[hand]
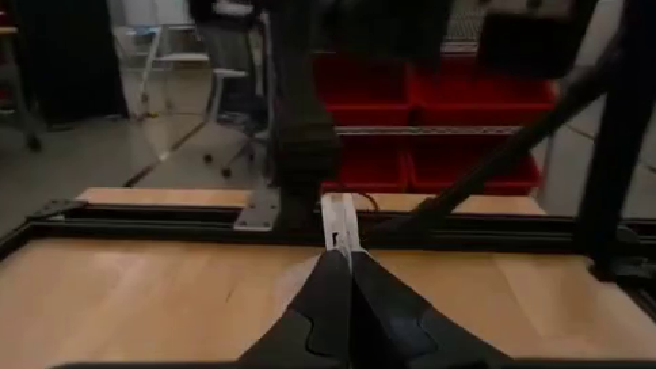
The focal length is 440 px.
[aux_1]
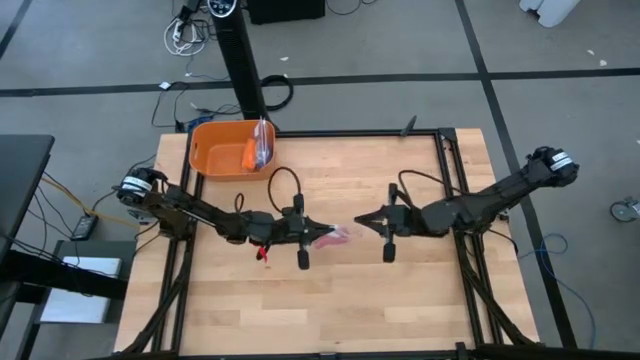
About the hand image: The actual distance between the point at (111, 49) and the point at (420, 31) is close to 491 centimeters.
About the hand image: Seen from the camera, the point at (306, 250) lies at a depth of 55 centimeters.
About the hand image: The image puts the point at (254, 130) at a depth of 312 centimeters.
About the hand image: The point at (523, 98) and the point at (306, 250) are 170 centimeters apart.
